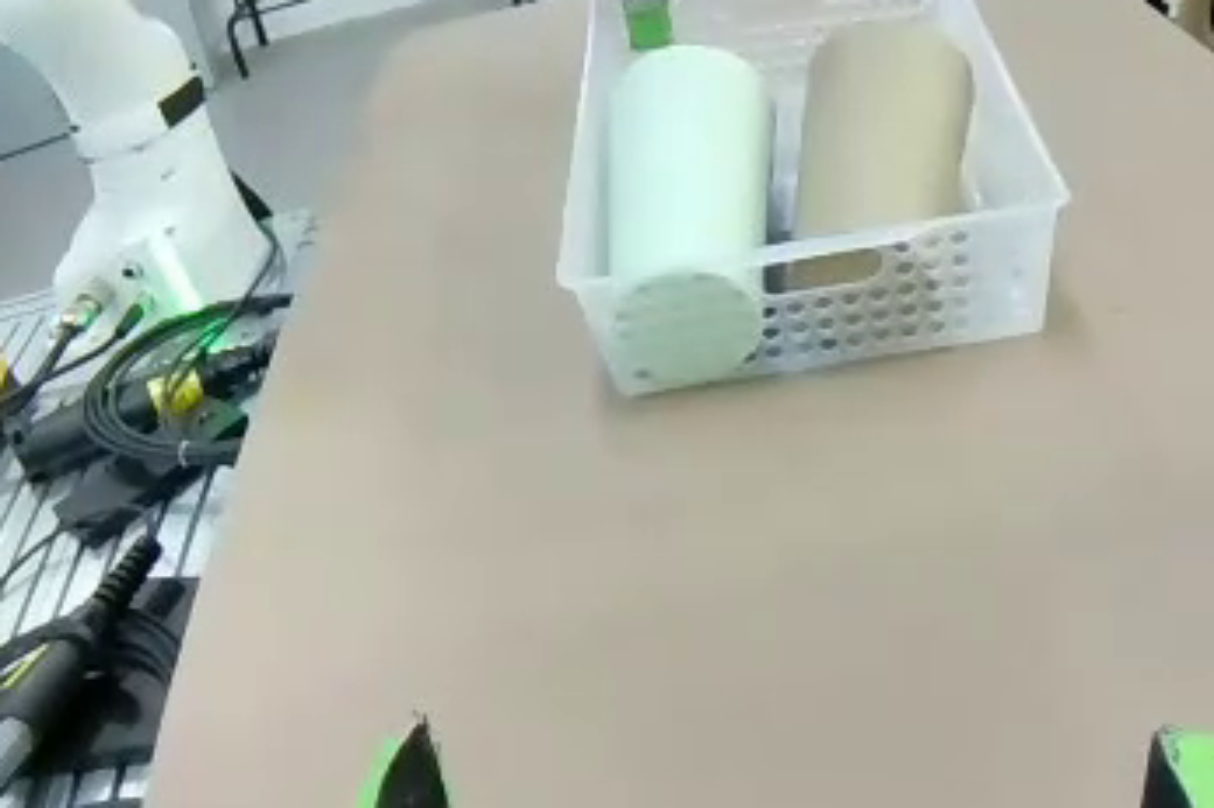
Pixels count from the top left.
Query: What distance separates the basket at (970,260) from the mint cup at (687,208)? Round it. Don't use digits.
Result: twelve centimetres
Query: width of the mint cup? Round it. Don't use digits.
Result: seven centimetres
